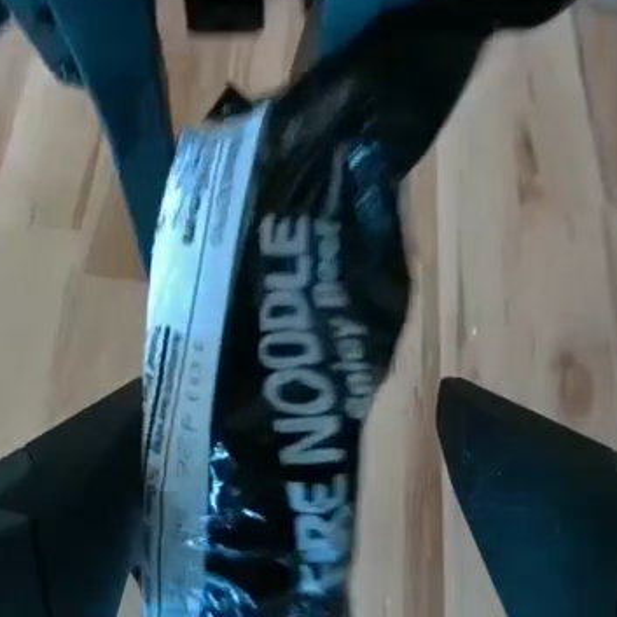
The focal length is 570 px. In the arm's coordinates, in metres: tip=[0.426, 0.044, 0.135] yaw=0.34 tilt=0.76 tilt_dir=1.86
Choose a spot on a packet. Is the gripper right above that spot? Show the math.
Packet: at (287, 303)
Going straight down, the gripper lands at: (307, 405)
Gap right in the image ≈ -0.007 m
Gap up in the image ≈ 0.005 m
Image right, in the arm's axes = (cos(yaw), sin(yaw)) = (cos(0.34), sin(0.34)) = (0.943, 0.333)
Image up, in the arm's axes = (-sin(yaw), cos(yaw)) = (-0.333, 0.943)
Move = gap right · image right + gap up · image up = -0.007 · (0.943, 0.333) + 0.005 · (-0.333, 0.943) = (-0.008, 0.002) m
Goal = tip + move = (0.426, 0.044) + (-0.008, 0.002) = (0.418, 0.046) m
Length of the move = √((-0.008)² + 0.002²) = 0.008 m
Lined up (within 0.02 m)? 0.008 < 0.02, so yes
